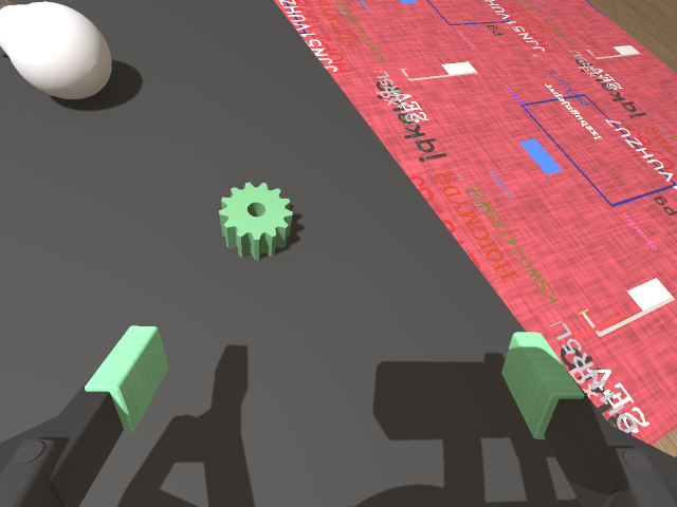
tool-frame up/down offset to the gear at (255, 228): up by 5 mm
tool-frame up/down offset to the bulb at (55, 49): up by 79 mm
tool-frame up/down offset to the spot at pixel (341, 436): down by 61 mm
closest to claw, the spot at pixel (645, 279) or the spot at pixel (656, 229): the spot at pixel (645, 279)
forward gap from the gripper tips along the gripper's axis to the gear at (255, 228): 76 mm
